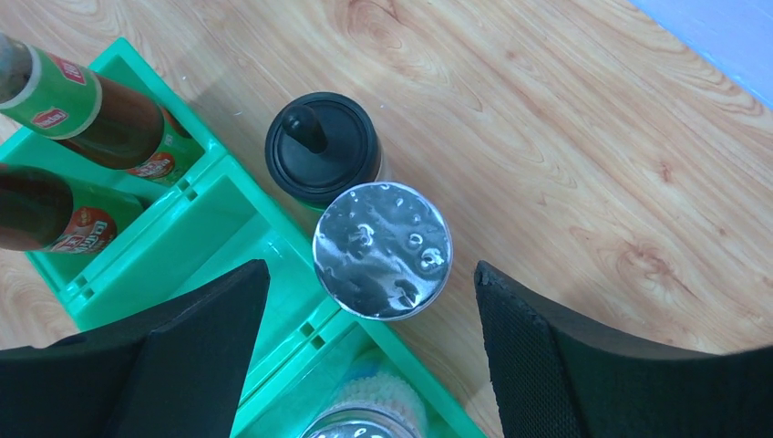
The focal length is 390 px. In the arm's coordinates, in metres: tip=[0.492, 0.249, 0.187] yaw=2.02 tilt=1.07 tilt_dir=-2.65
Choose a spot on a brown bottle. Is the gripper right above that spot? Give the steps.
Brown bottle: at (76, 107)
Spot straight below the gripper: (369, 269)
Error right in the image ≈ -0.150 m
Error up in the image ≈ 0.082 m
Image right, in the arm's axes = (cos(yaw), sin(yaw)) = (cos(2.02), sin(2.02)) = (-0.434, 0.901)
Image up, in the arm's axes = (-sin(yaw), cos(yaw)) = (-0.901, -0.434)
Move = error right × image right + error up × image up = -0.150 × (-0.434, 0.901) + 0.082 × (-0.901, -0.434) = (-0.009, -0.171) m
Target = tip + move = (0.492, 0.249) + (-0.009, -0.171) = (0.483, 0.078) m
Distance to move = √((-0.009)² + (-0.171)²) = 0.171 m
Lined up (within 0.02 m)? 0.171 ≥ 0.02, so no
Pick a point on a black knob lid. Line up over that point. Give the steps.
Black knob lid: at (302, 127)
Spot straight below the gripper: (369, 269)
Error right in the image ≈ -0.031 m
Error up in the image ≈ 0.063 m
Image right, in the arm's axes = (cos(yaw), sin(yaw)) = (cos(2.02), sin(2.02)) = (-0.434, 0.901)
Image up, in the arm's axes = (-sin(yaw), cos(yaw)) = (-0.901, -0.434)
Move = error right × image right + error up × image up = -0.031 × (-0.434, 0.901) + 0.063 × (-0.901, -0.434) = (-0.043, -0.055) m
Target = tip + move = (0.492, 0.249) + (-0.043, -0.055) = (0.449, 0.194) m
Distance to move = √((-0.043)² + (-0.055)²) = 0.070 m
Lined up before the move (within 0.02 m)? 0.070 ≥ 0.02, so no
